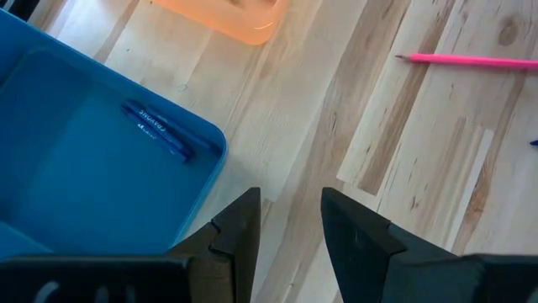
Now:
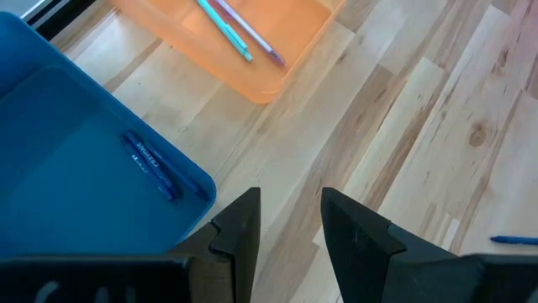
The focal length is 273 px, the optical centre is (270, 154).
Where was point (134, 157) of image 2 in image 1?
[140, 126]
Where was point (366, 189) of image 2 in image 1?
[386, 115]
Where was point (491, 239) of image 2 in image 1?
[531, 144]
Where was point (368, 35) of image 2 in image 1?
out of view
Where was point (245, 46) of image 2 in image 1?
out of view
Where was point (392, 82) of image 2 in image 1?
out of view
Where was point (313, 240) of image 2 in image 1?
[337, 176]
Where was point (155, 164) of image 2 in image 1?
[162, 129]
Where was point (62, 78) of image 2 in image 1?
[50, 59]
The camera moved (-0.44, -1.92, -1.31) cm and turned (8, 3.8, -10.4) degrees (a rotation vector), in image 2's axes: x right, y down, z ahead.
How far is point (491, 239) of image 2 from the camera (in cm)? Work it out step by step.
In image 1: (531, 144)
Lens distortion: small
With the camera's turn undone = (531, 144) rotated by (-8, -3.8, 10.4) degrees = (497, 225)
Disparity in y = 225 − 239 = -14 px
Pixels from centre = 225 − 154 = 71 px
Depth = (focal length × move down − pixels from centre × move ahead) / disparity = (273 × (-1.92) − 71 × (-1.31)) / (-14) = (-524.16 − (-93.01)) / (-14) = -431.15 / (-14) = 30.8 cm
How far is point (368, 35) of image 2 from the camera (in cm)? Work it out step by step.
In image 1: out of view, so can't triangulate
Depth ≈ 35.4 cm
